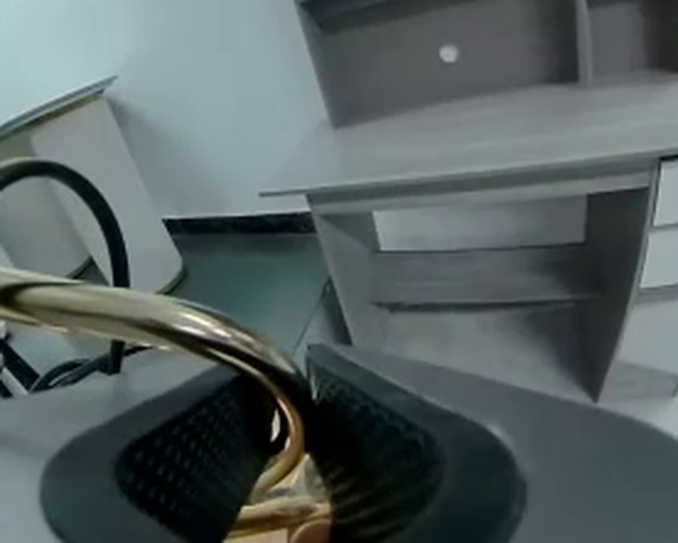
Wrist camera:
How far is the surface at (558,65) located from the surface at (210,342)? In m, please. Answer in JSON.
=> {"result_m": 0.948}
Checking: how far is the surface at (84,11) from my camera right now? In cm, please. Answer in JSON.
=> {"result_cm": 91.1}
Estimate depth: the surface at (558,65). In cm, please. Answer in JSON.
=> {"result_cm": 71.1}
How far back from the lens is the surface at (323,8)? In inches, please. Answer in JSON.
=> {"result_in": 28.8}
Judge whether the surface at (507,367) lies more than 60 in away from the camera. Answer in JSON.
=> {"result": false}
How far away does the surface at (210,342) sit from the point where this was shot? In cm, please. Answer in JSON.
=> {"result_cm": 9.2}
